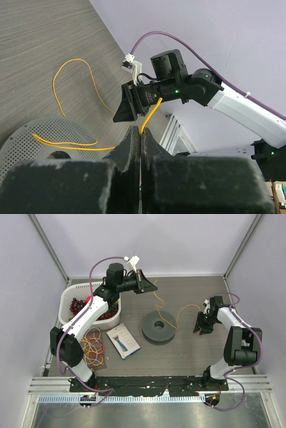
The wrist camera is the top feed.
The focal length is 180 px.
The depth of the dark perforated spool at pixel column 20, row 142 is 299 mm.
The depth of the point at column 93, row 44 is 592 mm.
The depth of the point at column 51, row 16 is 493 mm.
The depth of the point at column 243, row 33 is 560 mm.
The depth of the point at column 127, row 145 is 99 mm.
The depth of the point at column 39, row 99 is 407 mm.
